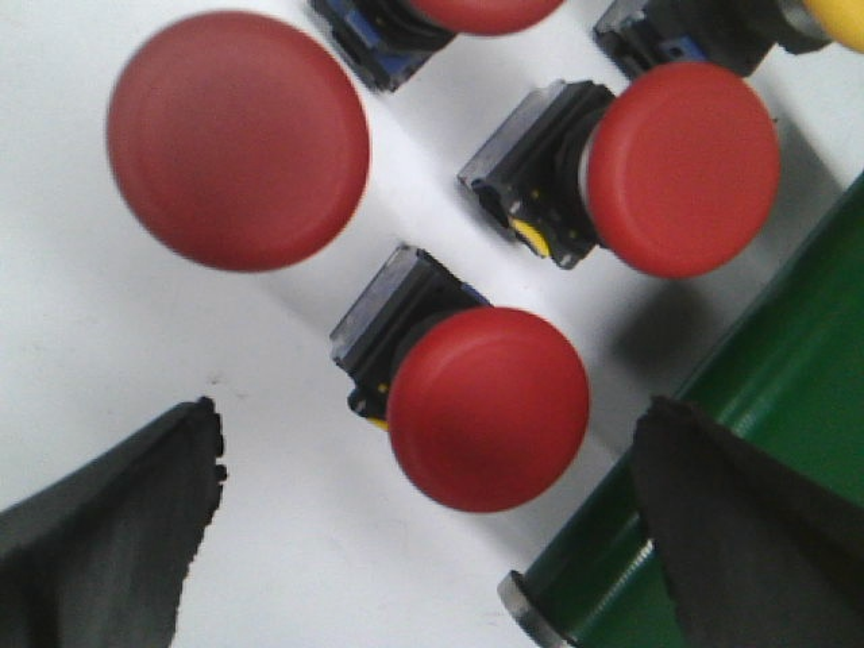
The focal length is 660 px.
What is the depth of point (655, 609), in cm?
14.2
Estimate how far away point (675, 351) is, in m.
0.216
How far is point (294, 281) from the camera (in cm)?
18.0
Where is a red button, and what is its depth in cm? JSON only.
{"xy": [238, 138], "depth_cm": 9.9}
